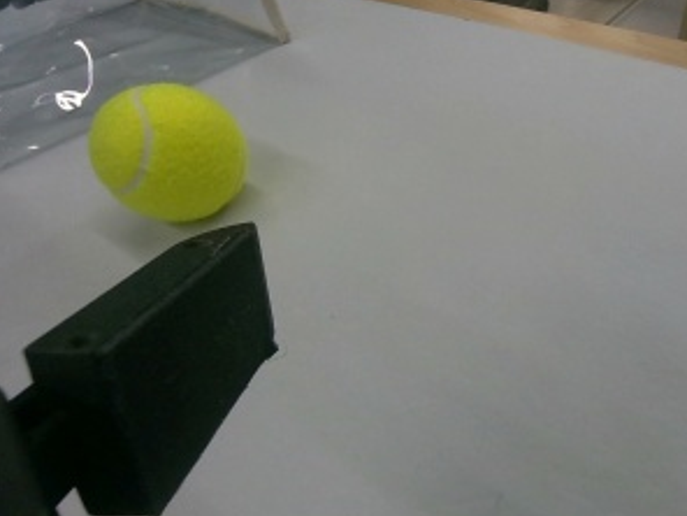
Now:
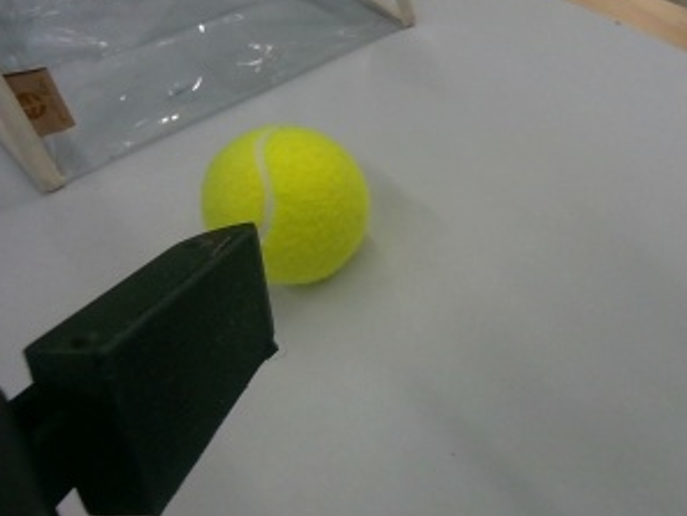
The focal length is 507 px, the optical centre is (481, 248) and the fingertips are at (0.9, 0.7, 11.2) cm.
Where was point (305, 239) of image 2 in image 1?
[183, 162]
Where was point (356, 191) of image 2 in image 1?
[228, 127]
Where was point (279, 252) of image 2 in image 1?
[162, 176]
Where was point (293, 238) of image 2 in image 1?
[172, 161]
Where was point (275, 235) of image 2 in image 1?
[156, 160]
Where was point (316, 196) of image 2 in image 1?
[190, 126]
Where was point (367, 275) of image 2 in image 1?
[252, 212]
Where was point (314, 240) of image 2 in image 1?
[192, 164]
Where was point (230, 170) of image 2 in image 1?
[112, 112]
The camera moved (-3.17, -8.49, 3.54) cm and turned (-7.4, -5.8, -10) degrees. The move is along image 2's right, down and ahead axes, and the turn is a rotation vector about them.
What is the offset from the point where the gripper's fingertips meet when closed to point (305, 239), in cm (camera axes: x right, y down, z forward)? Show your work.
In image 1: (183, 162)
Lens distortion: small
Without the rotation = (183, 162) rotated by (7.4, 5.8, 10) degrees = (263, 53)
Disparity in y = 53 - 239 = -186 px
Pixels from centre = 53 - 248 = -195 px
Depth = (focal length × move down - pixels from centre × move ahead) / disparity = (507 × (-8.49) - (-195) × 3.54) / (-186) = (-4304.43 - (-690.3)) / (-186) = -3614.13 / (-186) = 19.4 cm
Right of the camera = (x - centre x) × depth / focal length = (305 - 481) × 19.4 / 507 = -6.7 cm
Down from the camera = (y - centre y) × depth / focal length = (239 - 248) × 19.4 / 507 = -0.3 cm
Offset = (right, down, depth) - fingertips = (-6.7, -0.3, 19.4) - (0.9, 0.7, 11.2) = (-7.6, -1.0, 8.2) cm
Is that point where the fingertips would close? no
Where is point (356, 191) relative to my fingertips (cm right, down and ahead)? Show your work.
In image 1: (228, 127)
Lens distortion: small
Without the rotation = (228, 127) rotated by (7.4, 5.8, 10) degrees = (310, 24)
Disparity in y = 24 - 191 = -167 px
Pixels from centre = 24 - 248 = -224 px
Depth = (focal length × move down - pixels from centre × move ahead) / disparity = (507 × (-8.49) - (-224) × 3.54) / (-167) = (-4304.43 - (-792.96)) / (-167) = -3511.47 / (-167) = 21.0 cm
Right of the camera = (x - centre x) × depth / focal length = (356 - 481) × 21.0 / 507 = -5.2 cm
Down from the camera = (y - centre y) × depth / focal length = (191 - 248) × 21.0 / 507 = -2.4 cm
Offset = (right, down, depth) - fingertips = (-5.2, -2.4, 21.0) - (0.9, 0.7, 11.2) = (-6.1, -3.1, 9.8) cm
Is that point where the fingertips would close? no
